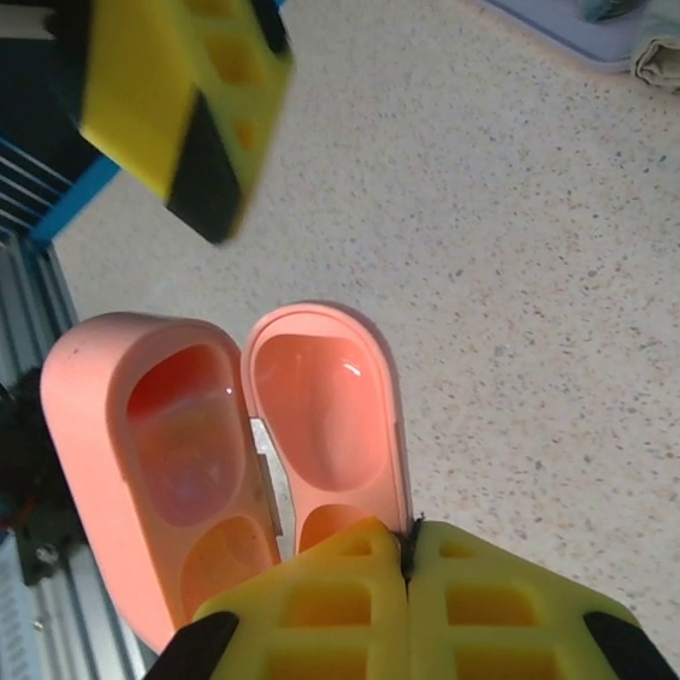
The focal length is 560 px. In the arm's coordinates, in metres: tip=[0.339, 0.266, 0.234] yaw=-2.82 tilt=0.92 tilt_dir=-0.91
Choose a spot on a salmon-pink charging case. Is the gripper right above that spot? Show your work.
Salmon-pink charging case: pixel (152, 397)
Going straight down, the gripper lands at: (583, 564)
Error right in the picture ≈ -0.029 m
Error up in the picture ≈ 0.021 m
Picture right, in the arm's axes = (cos(yaw), sin(yaw)) = (cos(-2.82), sin(-2.82)) = (-0.949, -0.316)
Picture up, in the arm's axes = (-sin(yaw), cos(yaw)) = (0.316, -0.949)
Move = error right × picture right + error up × picture up = -0.029 × (-0.949, -0.316) + 0.021 × (0.316, -0.949) = (0.034, -0.011) m
Target = tip + move = (0.339, 0.266) + (0.034, -0.011) = (0.373, 0.255) m
Length of the move = √(0.034² + (-0.011)²) = 0.036 m
Lined up (within 0.02 m)? 0.036 ≥ 0.02, so no
